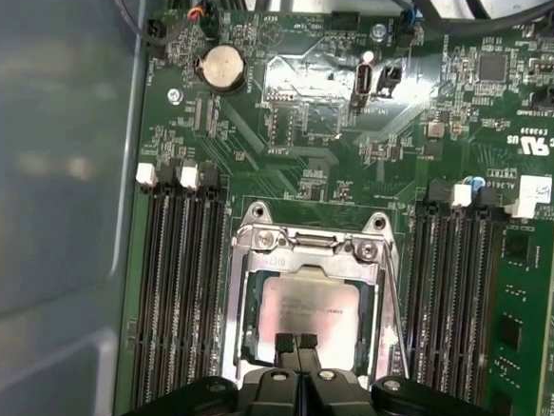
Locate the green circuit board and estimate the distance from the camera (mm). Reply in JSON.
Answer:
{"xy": [308, 144], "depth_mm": 176}

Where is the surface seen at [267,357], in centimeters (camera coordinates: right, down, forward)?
(-0.4, 6.6, 16.7)

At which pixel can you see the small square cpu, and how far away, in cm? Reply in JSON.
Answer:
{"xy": [308, 299], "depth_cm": 16.7}

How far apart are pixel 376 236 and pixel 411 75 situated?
75 mm

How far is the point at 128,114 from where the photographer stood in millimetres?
178

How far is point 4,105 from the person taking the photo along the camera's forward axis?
0.355 ft

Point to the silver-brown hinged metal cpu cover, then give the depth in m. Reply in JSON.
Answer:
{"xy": [302, 246], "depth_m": 0.170}

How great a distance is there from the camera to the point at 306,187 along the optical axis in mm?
176

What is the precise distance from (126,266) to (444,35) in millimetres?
184

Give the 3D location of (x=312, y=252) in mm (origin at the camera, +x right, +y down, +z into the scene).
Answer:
(16, 20, 169)

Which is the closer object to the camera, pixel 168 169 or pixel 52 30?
pixel 52 30

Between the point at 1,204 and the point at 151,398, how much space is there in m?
0.12

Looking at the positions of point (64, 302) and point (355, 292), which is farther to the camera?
point (355, 292)

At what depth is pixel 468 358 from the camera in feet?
0.54

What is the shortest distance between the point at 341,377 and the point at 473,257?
8.9 centimetres

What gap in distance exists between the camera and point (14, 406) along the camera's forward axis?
0.13 meters

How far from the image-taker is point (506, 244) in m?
0.15

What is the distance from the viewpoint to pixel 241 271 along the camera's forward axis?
17.6cm

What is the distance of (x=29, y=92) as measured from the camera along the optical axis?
0.12 meters

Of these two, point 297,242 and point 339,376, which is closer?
point 339,376
